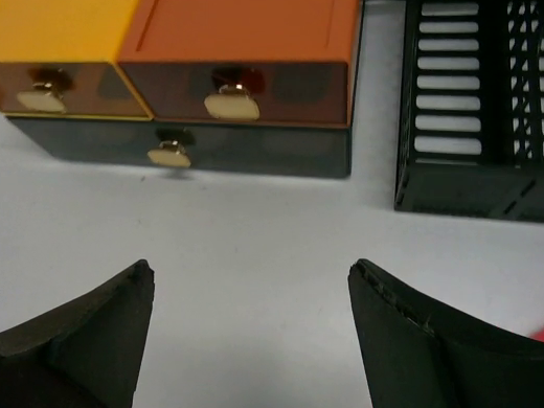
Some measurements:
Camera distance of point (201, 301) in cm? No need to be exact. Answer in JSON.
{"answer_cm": 36}
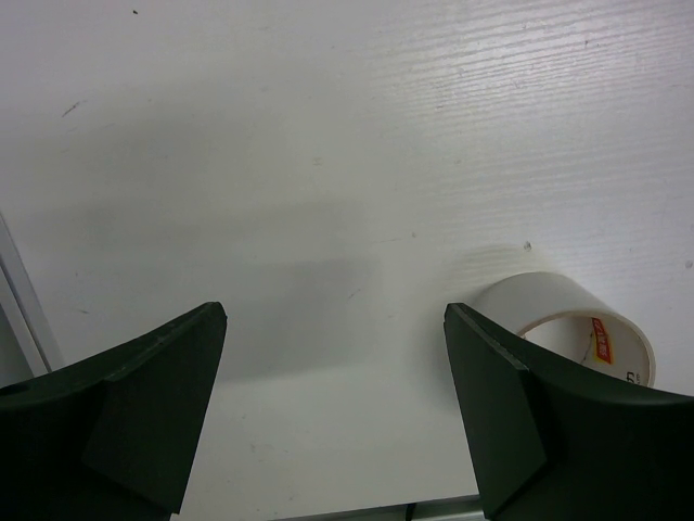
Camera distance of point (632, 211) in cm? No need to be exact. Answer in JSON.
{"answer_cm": 22}
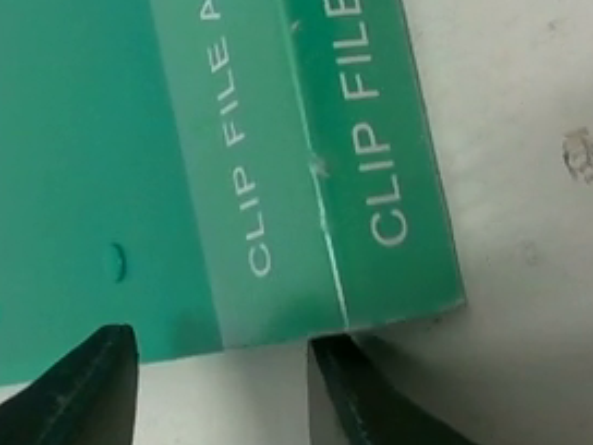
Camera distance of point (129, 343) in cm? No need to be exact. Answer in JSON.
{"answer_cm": 14}
